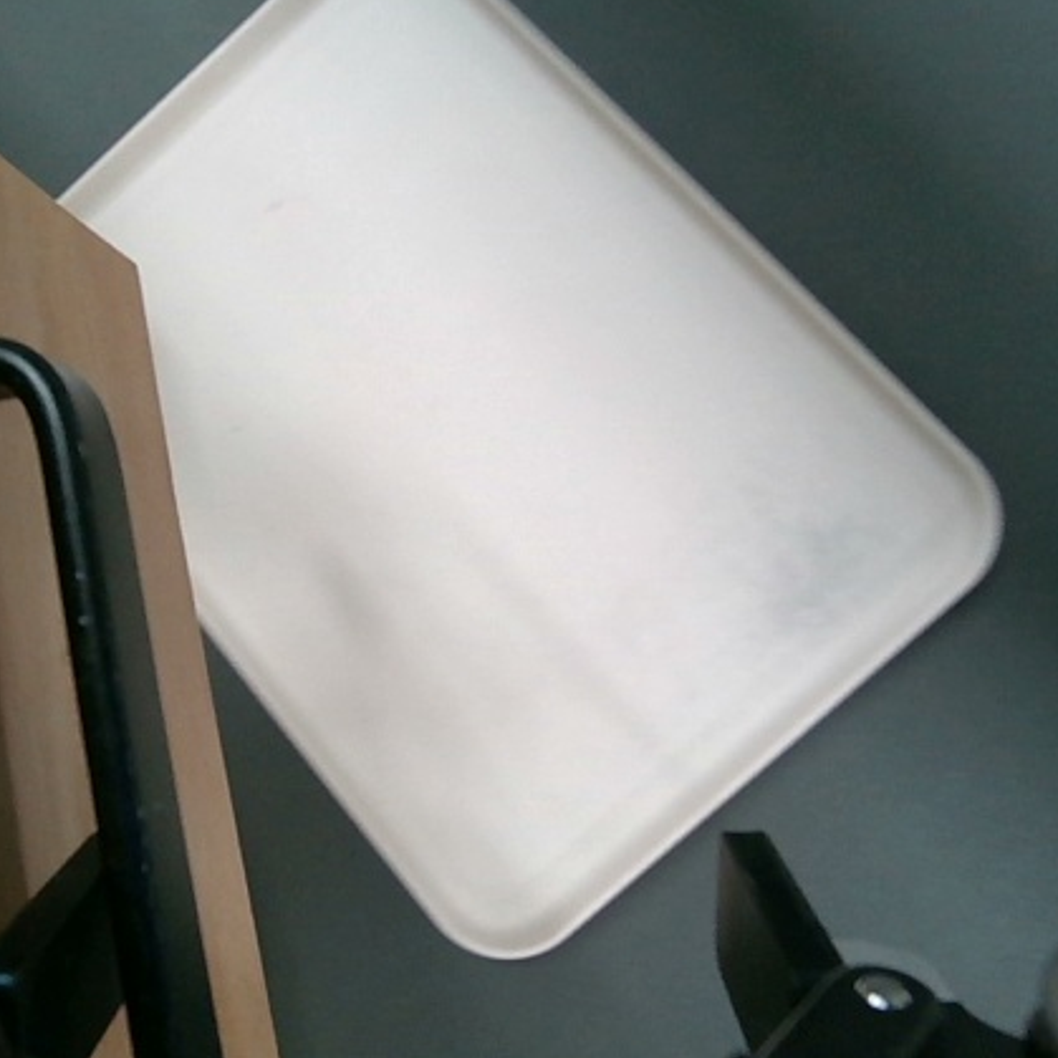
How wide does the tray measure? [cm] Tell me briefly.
38 centimeters

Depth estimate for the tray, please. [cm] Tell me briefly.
Estimated at 39 centimeters.

